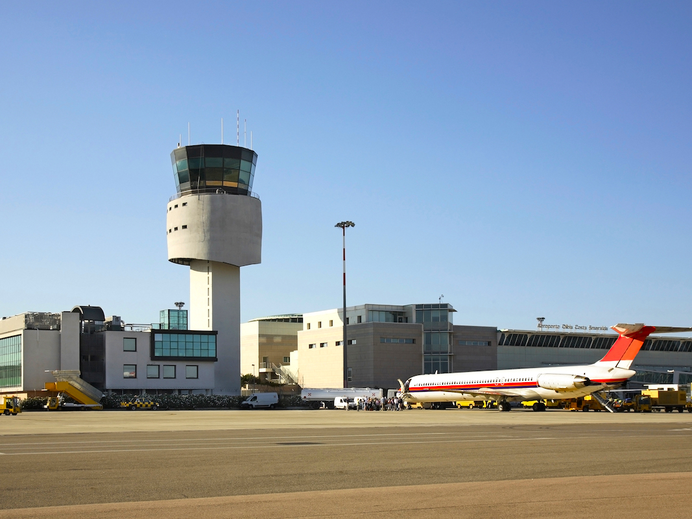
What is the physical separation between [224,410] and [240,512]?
68.1 m

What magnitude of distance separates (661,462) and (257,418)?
113ft

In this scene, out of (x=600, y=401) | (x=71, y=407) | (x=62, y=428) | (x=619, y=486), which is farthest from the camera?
(x=71, y=407)

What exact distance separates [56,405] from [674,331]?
183 ft

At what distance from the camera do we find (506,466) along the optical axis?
696 inches

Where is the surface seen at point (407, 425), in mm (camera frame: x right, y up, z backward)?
(2965, -8008, -38330)

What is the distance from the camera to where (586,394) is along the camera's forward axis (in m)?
59.7

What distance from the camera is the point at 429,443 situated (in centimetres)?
2524

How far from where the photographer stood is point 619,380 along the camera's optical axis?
5629 centimetres

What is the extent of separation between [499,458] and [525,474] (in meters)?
3.42

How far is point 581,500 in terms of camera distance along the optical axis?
1244cm

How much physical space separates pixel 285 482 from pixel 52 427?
25211 mm

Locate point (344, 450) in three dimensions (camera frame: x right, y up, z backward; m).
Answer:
(-0.05, -5.35, -22.30)

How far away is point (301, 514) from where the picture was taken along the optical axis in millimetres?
11307

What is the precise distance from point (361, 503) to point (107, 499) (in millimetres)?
4125

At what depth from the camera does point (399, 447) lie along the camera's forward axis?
23196mm

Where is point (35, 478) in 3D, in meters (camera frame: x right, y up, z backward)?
(-6.02, -4.24, -15.47)

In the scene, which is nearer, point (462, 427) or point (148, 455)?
point (148, 455)

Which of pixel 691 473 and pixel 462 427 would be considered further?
pixel 462 427

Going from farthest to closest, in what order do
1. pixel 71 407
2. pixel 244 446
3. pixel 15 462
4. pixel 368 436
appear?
pixel 71 407 → pixel 368 436 → pixel 244 446 → pixel 15 462

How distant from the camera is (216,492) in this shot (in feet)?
44.5

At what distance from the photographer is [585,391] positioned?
58.9m
